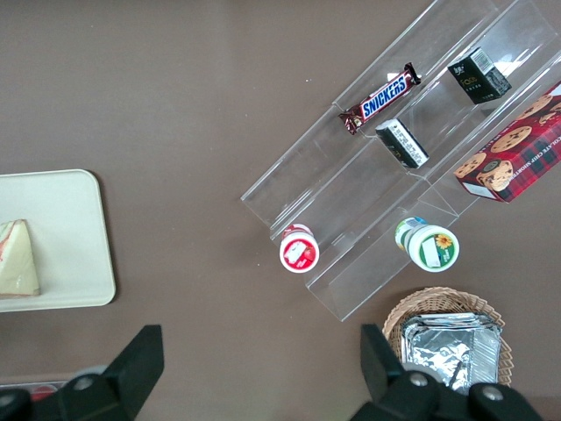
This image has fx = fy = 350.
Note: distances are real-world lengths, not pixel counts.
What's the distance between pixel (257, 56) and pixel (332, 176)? around 9 inches
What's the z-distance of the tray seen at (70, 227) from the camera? around 25 inches
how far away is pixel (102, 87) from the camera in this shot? around 23 inches
